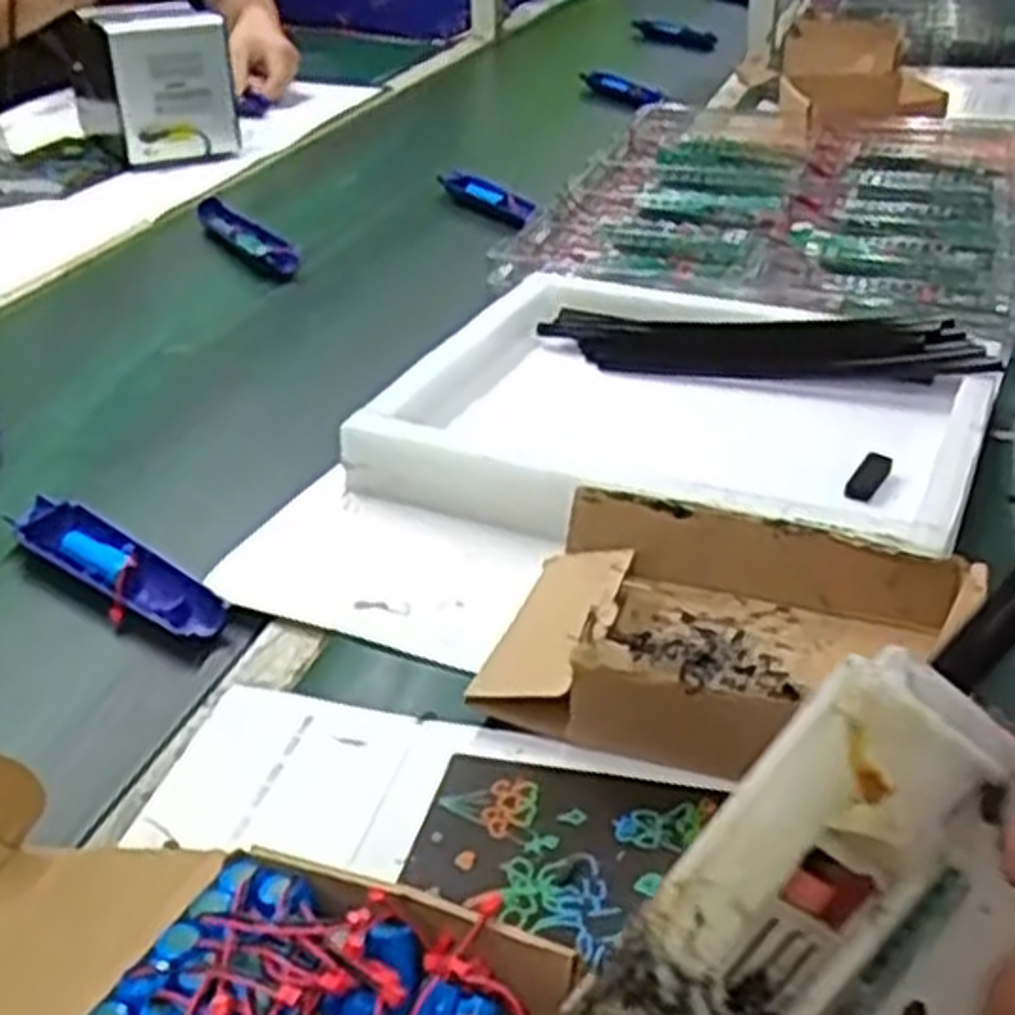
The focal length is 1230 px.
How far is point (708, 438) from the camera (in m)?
0.77
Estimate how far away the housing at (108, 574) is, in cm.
66.8
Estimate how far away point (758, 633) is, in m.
0.56
